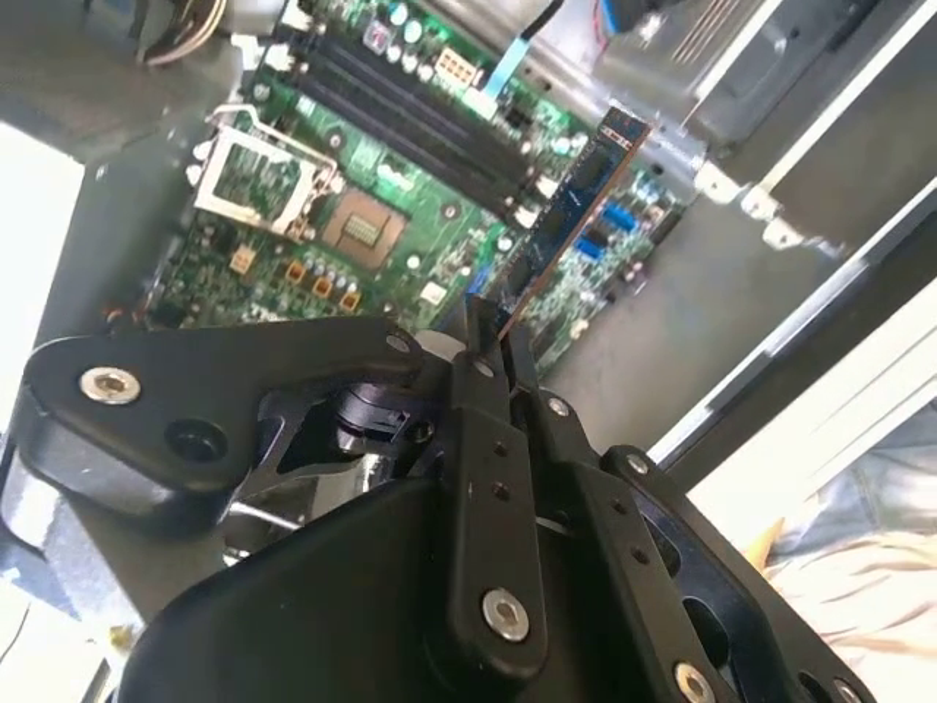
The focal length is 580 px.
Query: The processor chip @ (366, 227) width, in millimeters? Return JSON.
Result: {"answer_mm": 39}
